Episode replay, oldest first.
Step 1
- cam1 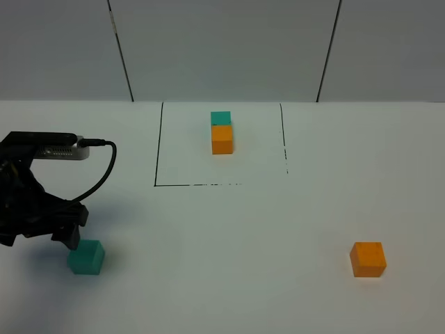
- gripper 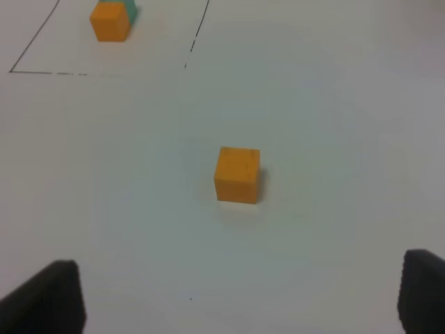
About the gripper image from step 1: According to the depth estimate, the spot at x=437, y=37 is 0.56 m from the camera.
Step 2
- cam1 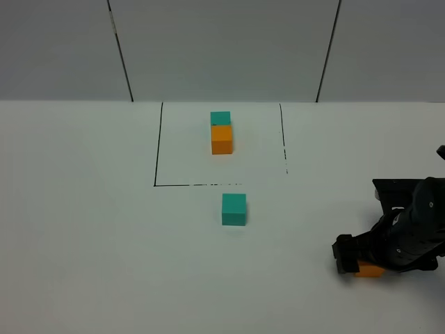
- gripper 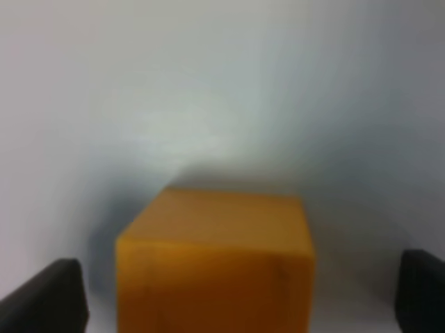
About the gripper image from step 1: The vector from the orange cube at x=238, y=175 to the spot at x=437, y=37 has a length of 0.36 m.
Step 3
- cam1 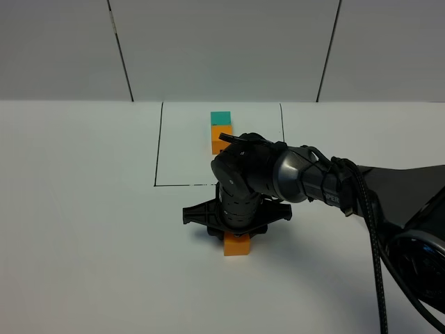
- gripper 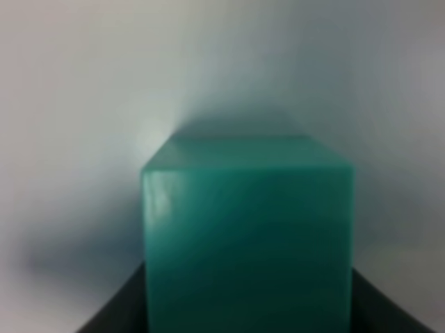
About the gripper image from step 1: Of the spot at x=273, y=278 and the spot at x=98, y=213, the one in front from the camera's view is the spot at x=273, y=278.
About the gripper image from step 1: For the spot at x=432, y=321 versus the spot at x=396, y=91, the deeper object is the spot at x=396, y=91.
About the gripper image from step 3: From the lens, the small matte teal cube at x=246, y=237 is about 0.08 m away.
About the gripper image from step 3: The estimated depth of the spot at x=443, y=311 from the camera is 0.09 m.
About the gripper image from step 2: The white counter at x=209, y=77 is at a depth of 0.11 m.
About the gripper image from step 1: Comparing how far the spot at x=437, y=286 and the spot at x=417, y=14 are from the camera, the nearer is the spot at x=437, y=286.
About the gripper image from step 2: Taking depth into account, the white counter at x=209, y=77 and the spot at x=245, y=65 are 0.01 m apart.
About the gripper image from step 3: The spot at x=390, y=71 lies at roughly 0.11 m from the camera.
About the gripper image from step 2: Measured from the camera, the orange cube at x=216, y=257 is 0.09 m away.
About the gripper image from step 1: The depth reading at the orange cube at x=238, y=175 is 0.39 m.
